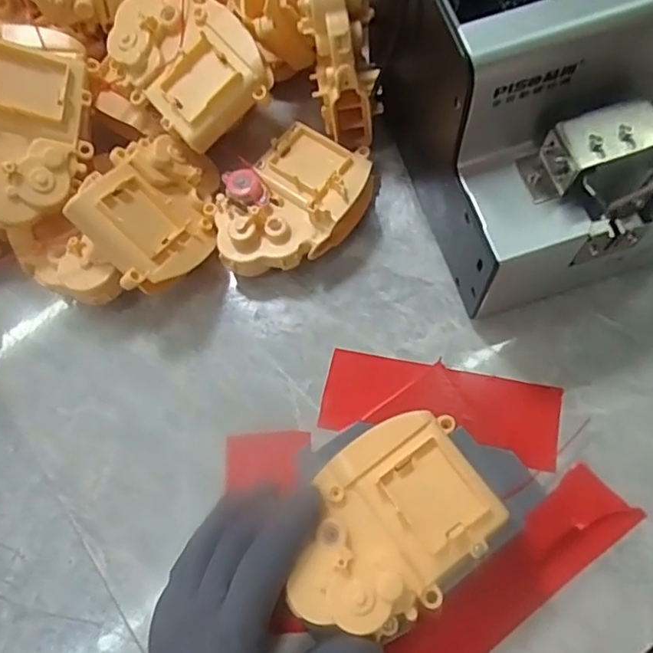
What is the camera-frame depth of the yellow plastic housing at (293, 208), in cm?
35.5
